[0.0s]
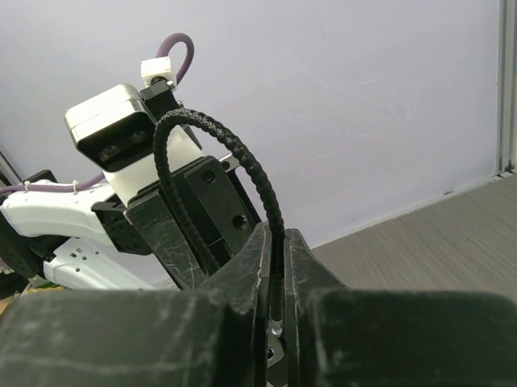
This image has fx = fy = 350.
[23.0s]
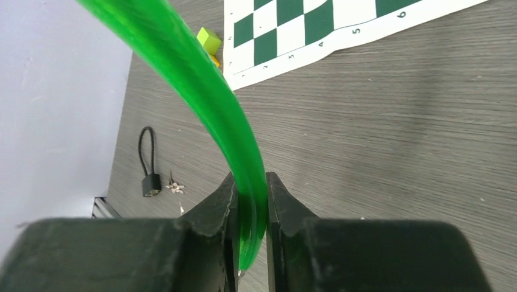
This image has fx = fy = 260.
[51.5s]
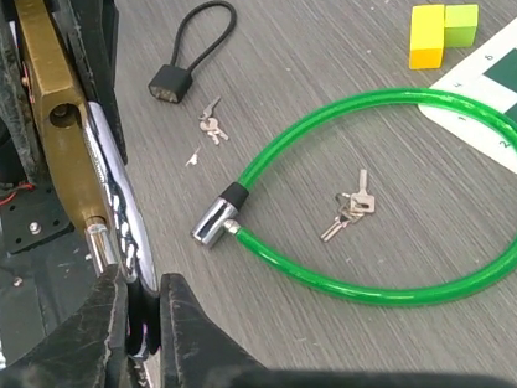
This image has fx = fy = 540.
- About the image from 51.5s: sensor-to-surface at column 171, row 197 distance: 47.7 cm
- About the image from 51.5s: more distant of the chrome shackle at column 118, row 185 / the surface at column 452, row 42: The surface at column 452, row 42
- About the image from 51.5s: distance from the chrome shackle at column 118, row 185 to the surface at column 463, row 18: 44.2 cm
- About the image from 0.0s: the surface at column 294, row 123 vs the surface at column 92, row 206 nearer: The surface at column 92, row 206
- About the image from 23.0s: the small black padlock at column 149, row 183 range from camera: 44.8 cm
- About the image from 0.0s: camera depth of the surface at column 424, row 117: 75.1 cm
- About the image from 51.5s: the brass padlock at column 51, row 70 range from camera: 13.5 cm
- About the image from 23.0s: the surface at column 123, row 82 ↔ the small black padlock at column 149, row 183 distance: 35.8 cm
